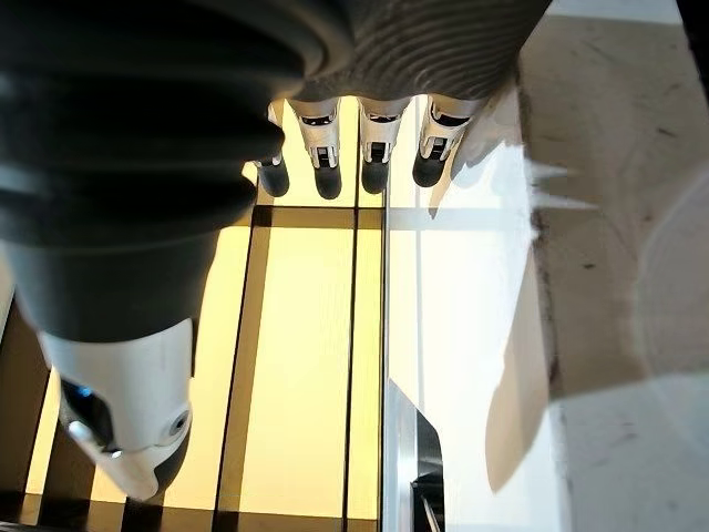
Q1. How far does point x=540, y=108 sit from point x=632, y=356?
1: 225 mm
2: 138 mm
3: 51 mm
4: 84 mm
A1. 3: 51 mm

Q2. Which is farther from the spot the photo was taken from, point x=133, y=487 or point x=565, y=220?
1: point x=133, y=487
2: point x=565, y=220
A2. 1: point x=133, y=487

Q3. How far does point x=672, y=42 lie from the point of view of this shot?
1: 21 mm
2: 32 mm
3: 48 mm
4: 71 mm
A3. 4: 71 mm

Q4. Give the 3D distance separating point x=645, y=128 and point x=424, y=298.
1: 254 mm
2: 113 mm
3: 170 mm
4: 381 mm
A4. 2: 113 mm

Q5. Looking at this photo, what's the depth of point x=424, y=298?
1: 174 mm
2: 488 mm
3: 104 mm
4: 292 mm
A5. 1: 174 mm

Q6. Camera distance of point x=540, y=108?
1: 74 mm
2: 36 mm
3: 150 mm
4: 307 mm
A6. 1: 74 mm

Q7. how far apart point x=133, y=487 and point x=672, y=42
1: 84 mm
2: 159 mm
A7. 2: 159 mm

